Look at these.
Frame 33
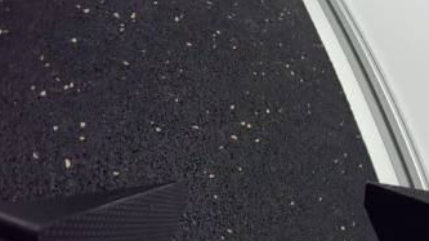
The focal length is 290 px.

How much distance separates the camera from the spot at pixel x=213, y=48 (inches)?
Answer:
12.3
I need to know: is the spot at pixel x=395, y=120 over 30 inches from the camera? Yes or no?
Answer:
No
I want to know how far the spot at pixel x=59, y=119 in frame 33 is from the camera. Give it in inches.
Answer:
8.0
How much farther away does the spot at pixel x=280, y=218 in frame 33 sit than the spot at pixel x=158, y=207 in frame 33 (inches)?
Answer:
6.4
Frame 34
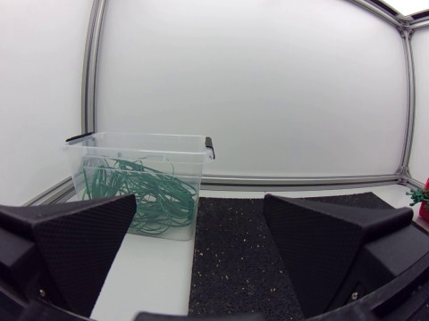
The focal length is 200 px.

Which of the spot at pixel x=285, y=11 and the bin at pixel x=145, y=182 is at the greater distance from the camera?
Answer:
spot at pixel x=285, y=11
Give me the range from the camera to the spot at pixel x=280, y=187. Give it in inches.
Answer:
24.8
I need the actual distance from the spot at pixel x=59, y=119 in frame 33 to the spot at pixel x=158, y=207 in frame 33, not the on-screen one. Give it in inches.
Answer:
6.2
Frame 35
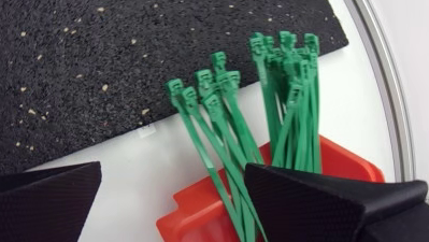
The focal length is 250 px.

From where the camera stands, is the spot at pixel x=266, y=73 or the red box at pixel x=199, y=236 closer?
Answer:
spot at pixel x=266, y=73
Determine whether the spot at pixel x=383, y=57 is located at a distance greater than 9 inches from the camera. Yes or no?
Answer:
Yes
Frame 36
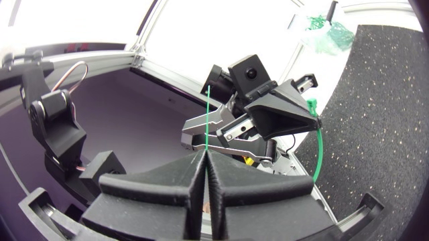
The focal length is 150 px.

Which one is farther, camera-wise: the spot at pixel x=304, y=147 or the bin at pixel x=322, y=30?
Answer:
spot at pixel x=304, y=147
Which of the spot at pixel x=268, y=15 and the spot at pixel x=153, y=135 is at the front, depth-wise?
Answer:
spot at pixel x=268, y=15
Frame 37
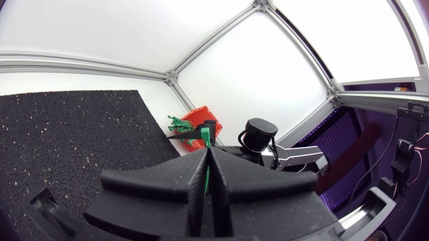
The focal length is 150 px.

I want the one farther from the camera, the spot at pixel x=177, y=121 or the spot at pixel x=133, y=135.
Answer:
spot at pixel x=177, y=121
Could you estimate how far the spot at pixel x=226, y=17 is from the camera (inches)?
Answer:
27.6
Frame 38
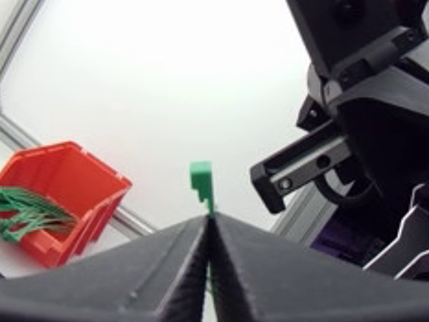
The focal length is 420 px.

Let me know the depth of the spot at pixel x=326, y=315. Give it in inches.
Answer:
1.6
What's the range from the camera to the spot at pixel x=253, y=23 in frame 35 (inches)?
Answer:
9.6
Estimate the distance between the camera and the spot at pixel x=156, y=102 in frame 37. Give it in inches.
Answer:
25.1
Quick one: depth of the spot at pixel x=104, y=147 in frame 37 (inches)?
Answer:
11.3
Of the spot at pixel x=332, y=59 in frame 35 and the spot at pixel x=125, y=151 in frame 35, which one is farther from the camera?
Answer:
spot at pixel x=332, y=59 in frame 35
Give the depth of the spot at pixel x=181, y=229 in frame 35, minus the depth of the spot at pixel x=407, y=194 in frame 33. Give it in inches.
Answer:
2.8
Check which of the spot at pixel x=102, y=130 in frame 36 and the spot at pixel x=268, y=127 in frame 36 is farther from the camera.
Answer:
spot at pixel x=102, y=130 in frame 36
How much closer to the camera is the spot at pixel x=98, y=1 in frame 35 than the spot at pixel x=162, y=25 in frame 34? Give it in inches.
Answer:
13.4
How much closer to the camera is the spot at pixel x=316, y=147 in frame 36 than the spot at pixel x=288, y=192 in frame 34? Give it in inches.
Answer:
9.1
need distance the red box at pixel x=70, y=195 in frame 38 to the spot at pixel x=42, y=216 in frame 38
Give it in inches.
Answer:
6.4
